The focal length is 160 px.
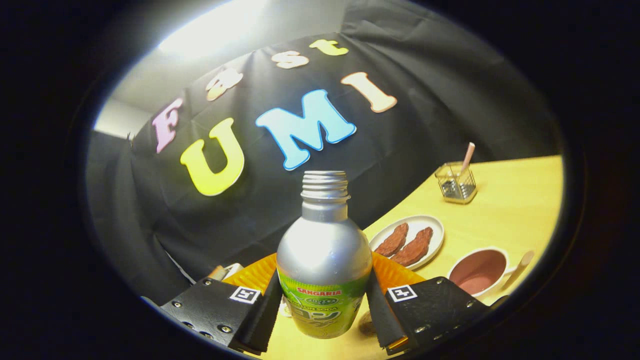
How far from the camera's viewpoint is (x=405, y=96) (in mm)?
669

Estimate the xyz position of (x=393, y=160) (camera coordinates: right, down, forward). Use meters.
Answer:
(0.283, -0.125, 0.639)

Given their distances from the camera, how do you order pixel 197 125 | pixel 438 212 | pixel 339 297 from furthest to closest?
pixel 197 125
pixel 438 212
pixel 339 297

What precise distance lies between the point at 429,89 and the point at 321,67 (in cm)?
58.3

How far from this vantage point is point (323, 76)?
0.621m

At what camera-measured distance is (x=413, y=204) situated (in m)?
0.519

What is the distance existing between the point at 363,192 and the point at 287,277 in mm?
559

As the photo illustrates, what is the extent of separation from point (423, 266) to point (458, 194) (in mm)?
250

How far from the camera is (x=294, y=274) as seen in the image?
0.082 metres

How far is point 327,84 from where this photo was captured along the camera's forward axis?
62.0 cm

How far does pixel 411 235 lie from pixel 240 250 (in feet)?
2.014

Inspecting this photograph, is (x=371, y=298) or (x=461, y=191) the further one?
(x=461, y=191)

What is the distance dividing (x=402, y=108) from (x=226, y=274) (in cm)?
102.6

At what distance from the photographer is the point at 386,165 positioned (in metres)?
0.634

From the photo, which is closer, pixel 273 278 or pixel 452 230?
pixel 273 278

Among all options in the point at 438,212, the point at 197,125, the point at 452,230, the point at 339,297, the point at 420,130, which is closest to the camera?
the point at 339,297

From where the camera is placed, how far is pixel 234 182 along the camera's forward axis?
1.833 feet

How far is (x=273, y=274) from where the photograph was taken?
0.312 ft

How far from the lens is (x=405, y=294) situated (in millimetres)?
59

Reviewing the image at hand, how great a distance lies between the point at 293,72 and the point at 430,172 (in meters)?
0.872

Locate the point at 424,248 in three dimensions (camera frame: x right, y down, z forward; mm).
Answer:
(206, 148, 273)

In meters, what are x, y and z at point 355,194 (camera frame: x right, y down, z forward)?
(0.112, 0.034, 0.612)
